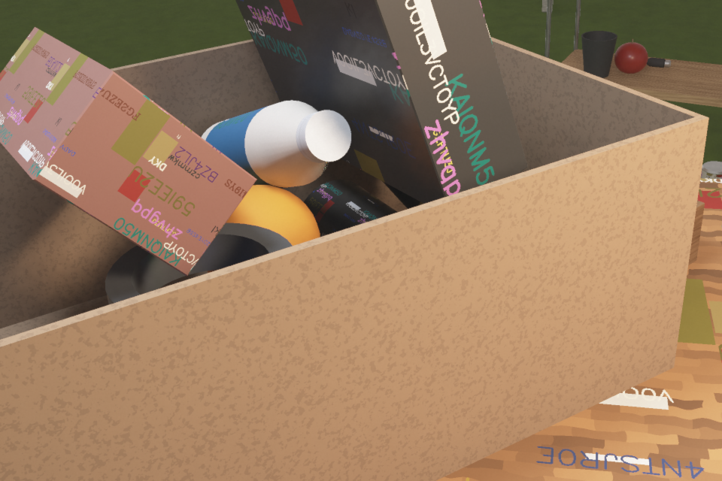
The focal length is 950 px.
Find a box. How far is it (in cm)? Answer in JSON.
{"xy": [115, 152], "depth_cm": 46.5}
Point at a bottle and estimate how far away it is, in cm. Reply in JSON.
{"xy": [283, 142], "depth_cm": 56.9}
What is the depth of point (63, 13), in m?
4.082
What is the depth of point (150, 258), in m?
0.539
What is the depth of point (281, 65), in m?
0.646
